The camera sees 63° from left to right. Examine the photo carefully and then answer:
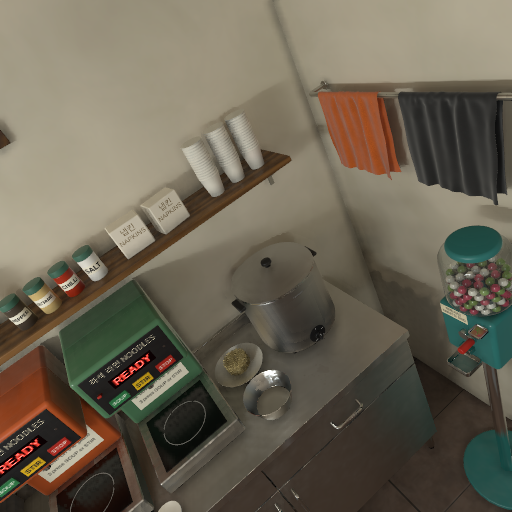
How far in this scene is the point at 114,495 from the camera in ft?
4.504

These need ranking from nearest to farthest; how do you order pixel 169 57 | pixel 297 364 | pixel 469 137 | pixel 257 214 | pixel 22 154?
pixel 469 137
pixel 22 154
pixel 169 57
pixel 297 364
pixel 257 214

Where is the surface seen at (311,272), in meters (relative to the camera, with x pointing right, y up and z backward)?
(0.200, -0.060, -1.504)

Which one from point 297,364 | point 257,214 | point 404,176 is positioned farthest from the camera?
point 257,214

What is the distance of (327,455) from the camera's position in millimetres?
1527

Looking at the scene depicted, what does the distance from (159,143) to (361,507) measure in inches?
71.04

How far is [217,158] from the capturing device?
1428 mm

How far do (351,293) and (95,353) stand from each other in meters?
1.351

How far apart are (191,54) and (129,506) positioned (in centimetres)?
148.9

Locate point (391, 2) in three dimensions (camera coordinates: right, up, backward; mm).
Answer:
(355, 664, -1091)

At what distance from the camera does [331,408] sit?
1447mm

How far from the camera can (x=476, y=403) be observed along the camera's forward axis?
6.710 feet

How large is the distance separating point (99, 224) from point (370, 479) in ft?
4.869

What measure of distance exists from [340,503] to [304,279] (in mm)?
953

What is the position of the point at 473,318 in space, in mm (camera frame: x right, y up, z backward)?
(619, -178, -1184)

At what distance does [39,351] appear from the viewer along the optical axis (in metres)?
1.409

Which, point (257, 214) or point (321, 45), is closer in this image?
point (321, 45)

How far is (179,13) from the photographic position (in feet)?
4.413

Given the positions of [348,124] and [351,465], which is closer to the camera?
[348,124]

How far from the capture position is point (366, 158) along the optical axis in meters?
1.446

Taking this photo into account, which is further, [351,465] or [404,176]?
[351,465]

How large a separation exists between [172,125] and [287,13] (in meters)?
0.561

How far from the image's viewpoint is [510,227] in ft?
4.033
